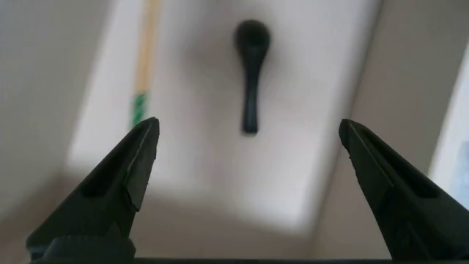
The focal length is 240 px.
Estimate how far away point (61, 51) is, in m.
0.233
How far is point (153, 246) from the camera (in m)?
0.319
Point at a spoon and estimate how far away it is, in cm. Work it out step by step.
Position in the image: (250, 74)
Endpoints: (252, 20), (252, 133)
Size in the image = 133 - 20 = 113 px
Real size ≈ 14.0 cm
Distance from the camera = focal length * real size / size in the image = 240 * 14.0 / 113 = 29.7 cm
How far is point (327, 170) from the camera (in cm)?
32.1
